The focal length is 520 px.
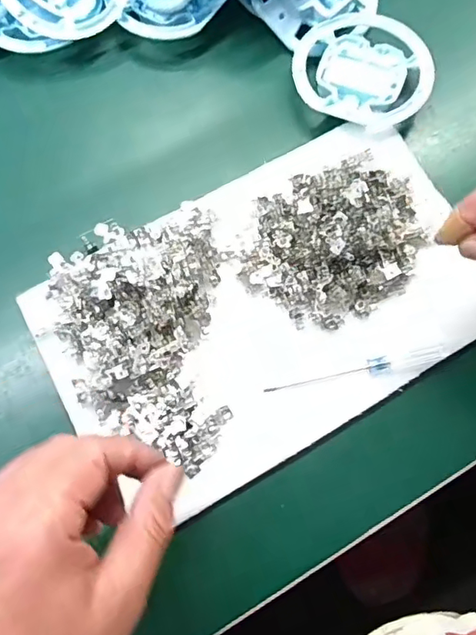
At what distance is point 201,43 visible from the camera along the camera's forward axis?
0.45 meters

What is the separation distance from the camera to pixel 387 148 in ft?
1.29

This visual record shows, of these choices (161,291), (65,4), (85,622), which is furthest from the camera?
(65,4)

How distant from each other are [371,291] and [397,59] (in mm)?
203

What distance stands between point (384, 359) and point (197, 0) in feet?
1.10

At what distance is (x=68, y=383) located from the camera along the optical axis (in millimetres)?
337

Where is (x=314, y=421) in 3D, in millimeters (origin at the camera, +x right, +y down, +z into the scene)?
(49, 67, 333)

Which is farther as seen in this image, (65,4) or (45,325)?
(65,4)

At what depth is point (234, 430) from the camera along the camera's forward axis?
1.084 ft

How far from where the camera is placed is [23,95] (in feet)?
1.43

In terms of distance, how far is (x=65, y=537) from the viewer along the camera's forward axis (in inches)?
7.82

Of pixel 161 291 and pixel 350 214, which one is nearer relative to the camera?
pixel 161 291

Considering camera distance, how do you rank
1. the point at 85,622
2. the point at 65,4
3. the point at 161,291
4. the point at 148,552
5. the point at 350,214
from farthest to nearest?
the point at 65,4, the point at 350,214, the point at 161,291, the point at 148,552, the point at 85,622

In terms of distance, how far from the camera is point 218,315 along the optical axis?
13.90 inches

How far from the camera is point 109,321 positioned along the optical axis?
1.076 ft

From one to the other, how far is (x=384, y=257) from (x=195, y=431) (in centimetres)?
17.0

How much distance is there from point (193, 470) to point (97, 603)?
12.4 centimetres

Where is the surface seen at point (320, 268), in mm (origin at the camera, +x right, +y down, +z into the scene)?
(56, -33, 352)

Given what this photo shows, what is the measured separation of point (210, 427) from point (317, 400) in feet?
0.23

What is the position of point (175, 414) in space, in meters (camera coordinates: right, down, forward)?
(-0.039, 0.062, 0.327)

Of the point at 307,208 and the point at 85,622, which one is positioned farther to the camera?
the point at 307,208

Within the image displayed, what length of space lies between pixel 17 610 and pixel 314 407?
8.02 inches

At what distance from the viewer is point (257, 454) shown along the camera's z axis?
1.077 feet
